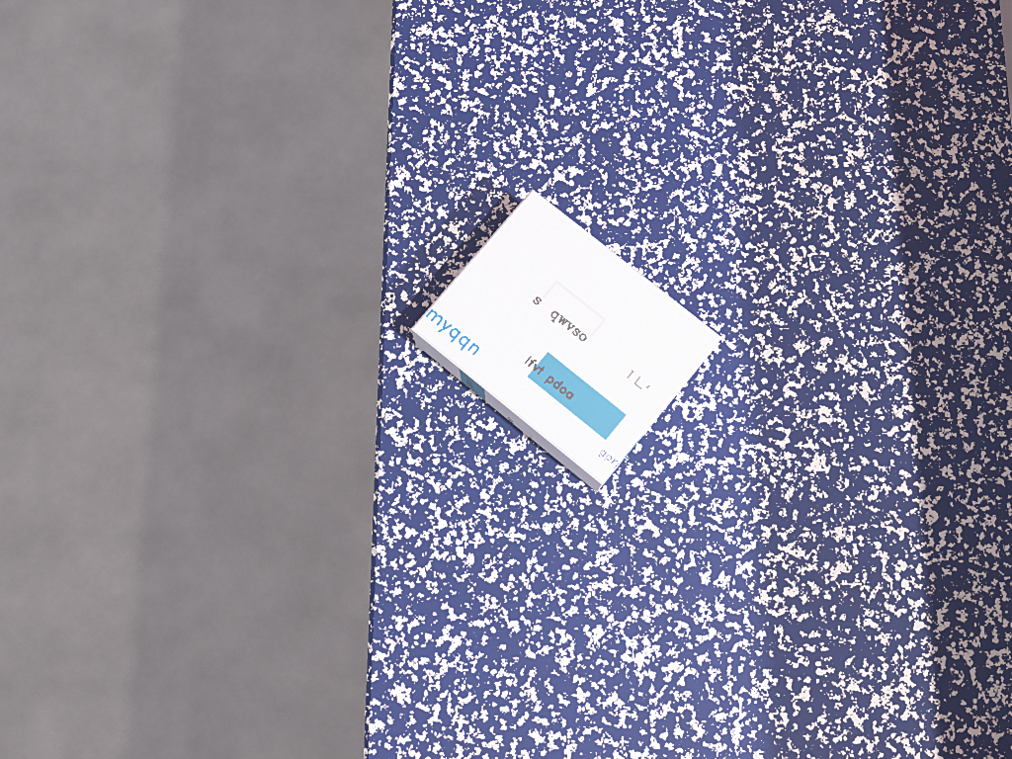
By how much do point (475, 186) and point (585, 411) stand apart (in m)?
0.105

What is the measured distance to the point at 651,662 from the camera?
0.448 meters

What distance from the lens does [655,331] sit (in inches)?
17.55

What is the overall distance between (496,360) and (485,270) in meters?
0.034

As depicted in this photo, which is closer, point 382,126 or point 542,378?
point 542,378

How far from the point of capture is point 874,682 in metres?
0.446

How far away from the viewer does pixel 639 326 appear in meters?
0.446

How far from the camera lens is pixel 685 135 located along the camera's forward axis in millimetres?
488

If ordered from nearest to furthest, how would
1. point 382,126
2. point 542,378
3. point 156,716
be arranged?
1. point 542,378
2. point 156,716
3. point 382,126

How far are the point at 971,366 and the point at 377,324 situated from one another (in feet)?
2.505

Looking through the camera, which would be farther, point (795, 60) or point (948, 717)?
point (795, 60)

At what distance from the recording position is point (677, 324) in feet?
1.464

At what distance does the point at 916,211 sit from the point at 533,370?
166 mm

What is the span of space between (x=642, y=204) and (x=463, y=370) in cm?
10.2

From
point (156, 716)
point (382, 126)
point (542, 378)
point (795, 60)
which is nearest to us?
point (542, 378)

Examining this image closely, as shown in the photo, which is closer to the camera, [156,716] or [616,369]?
[616,369]

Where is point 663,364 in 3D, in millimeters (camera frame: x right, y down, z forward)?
(56, -5, 443)

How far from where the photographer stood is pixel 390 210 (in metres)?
0.483

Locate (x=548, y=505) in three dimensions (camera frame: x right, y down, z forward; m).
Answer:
(0.016, 0.047, 0.459)

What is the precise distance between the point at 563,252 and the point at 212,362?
0.772 m

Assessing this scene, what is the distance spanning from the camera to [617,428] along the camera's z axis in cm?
43.9

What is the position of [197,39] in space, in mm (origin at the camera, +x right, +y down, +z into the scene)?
(-306, -337, 1230)

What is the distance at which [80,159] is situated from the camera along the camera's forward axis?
120.5 centimetres
